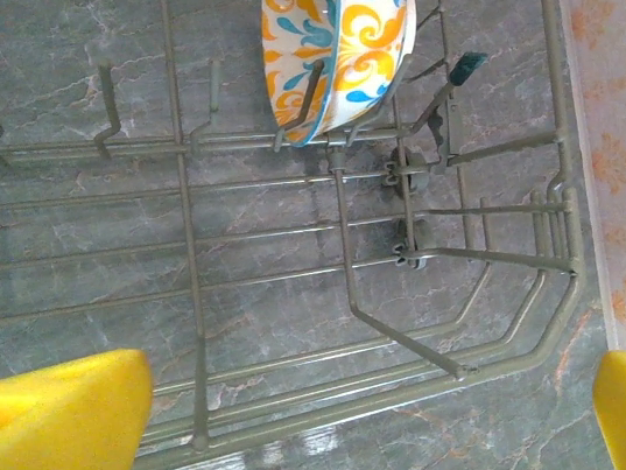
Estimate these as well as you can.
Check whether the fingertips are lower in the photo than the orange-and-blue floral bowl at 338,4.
yes
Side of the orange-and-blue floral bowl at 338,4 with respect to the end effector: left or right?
left
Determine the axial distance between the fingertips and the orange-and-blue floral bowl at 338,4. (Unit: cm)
11.6 centimeters
